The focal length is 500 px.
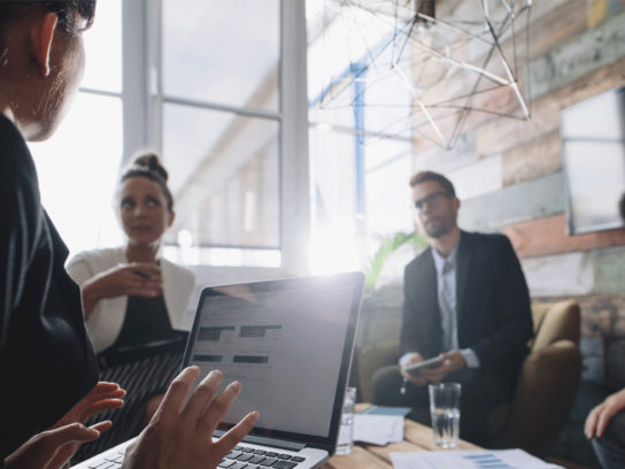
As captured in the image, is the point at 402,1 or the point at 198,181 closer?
the point at 402,1

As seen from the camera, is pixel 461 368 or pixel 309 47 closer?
pixel 461 368

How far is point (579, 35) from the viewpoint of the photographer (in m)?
2.66

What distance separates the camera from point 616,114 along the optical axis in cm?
238

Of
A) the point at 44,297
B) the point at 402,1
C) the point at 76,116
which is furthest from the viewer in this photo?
the point at 76,116

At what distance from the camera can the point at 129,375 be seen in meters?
1.65

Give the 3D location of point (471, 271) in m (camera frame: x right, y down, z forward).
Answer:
(0.73, 0.17, 2.33)

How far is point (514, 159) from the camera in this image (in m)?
3.02

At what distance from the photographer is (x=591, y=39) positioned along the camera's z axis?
259 centimetres

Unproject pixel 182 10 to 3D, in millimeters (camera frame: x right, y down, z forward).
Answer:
(-750, -1284, 2825)

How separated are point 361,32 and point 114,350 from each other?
4.47 ft

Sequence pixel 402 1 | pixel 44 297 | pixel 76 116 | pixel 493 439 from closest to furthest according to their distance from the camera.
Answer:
pixel 44 297
pixel 402 1
pixel 493 439
pixel 76 116

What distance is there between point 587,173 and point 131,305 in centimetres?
223

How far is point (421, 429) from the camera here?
1.44m

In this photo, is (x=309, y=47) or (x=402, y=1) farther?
(x=309, y=47)

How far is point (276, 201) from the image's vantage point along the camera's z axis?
313cm

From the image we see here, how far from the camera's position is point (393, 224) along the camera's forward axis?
3.97 m

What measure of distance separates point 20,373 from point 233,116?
2.72 metres

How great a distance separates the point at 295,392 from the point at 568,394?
1682 mm

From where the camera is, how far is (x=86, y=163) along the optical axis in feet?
8.32

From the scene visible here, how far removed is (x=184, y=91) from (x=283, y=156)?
71cm

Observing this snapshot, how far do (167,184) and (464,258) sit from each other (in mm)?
1436

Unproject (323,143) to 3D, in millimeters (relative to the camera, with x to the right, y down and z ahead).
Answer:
(86, -741, 4044)
